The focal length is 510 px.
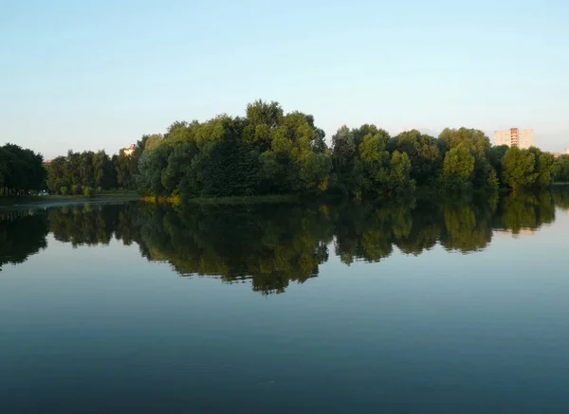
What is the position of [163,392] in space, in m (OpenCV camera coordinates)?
(-2.30, 3.53, 9.67)

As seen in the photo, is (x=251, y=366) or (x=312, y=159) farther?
(x=312, y=159)

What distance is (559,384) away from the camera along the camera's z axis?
9.62 m

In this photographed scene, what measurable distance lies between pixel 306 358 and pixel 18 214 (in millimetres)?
70266

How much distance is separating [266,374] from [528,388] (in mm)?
4971

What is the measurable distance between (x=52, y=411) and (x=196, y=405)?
8.44 feet

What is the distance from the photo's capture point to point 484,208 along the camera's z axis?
57062mm

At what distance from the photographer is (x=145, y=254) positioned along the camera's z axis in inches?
1126

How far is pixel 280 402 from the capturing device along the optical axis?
30.1 ft

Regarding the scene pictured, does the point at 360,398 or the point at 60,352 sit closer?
the point at 360,398

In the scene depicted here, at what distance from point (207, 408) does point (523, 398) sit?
222 inches

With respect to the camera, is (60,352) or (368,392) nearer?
(368,392)

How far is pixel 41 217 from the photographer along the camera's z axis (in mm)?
63344

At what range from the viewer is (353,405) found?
8945 mm

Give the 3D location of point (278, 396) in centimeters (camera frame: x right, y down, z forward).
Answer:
(-11, 350, 940)

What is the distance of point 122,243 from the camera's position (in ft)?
112

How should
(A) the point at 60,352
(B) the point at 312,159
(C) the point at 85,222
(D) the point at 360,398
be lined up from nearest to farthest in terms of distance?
(D) the point at 360,398, (A) the point at 60,352, (C) the point at 85,222, (B) the point at 312,159

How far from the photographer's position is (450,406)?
29.0ft

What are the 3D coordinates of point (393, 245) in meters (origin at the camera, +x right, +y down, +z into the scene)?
(6.09, 2.18, 28.55)

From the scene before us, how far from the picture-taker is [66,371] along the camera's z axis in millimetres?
10953

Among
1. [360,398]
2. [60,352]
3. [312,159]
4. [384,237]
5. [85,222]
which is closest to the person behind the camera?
[360,398]

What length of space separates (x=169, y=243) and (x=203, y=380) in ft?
77.5

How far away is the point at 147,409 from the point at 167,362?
7.29 ft
